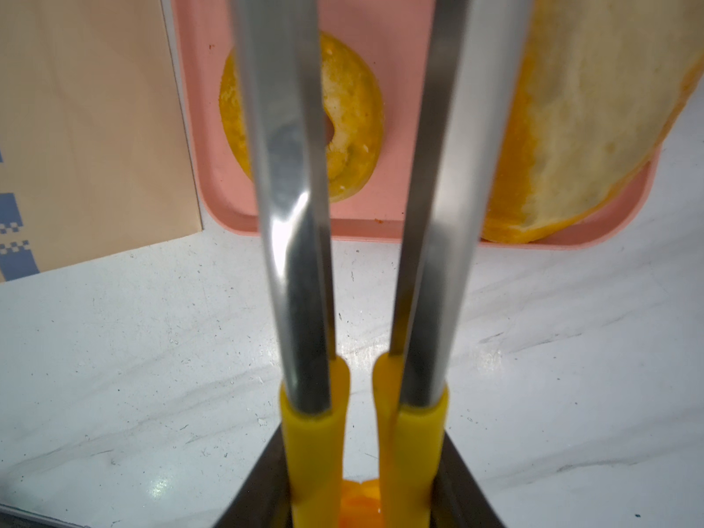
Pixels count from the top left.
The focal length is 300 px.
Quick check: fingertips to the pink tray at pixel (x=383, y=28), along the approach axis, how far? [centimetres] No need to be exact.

14

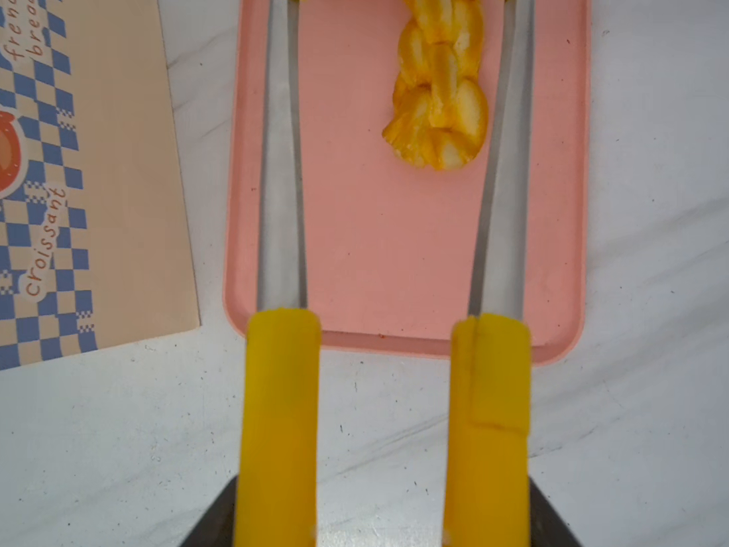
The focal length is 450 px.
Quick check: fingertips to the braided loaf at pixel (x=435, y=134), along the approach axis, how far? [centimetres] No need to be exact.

25

